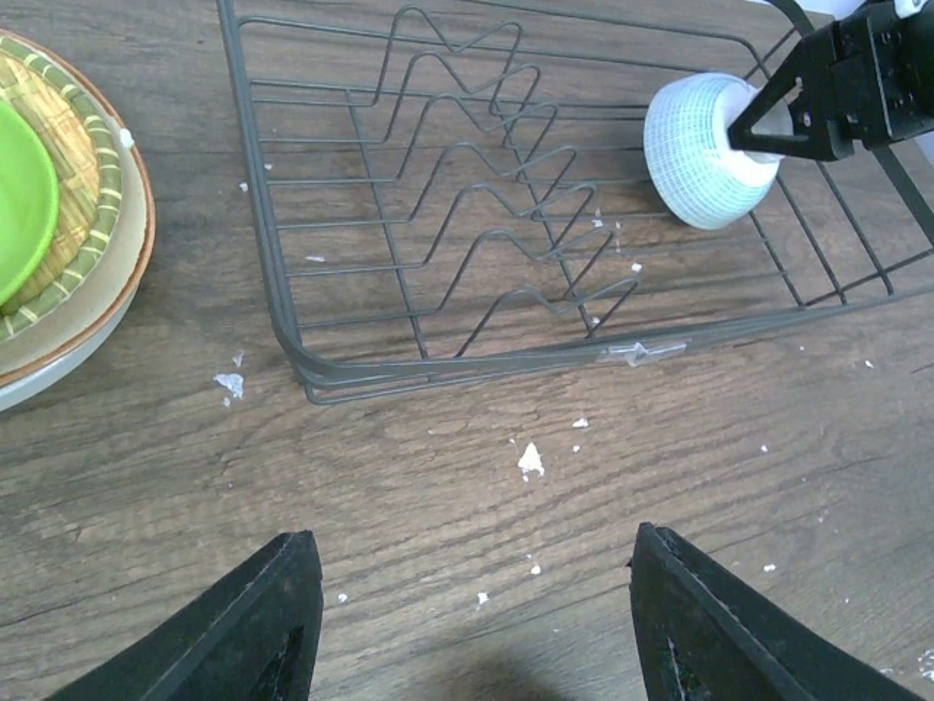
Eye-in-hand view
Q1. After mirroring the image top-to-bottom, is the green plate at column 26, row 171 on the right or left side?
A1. left

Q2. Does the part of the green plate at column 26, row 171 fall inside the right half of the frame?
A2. no

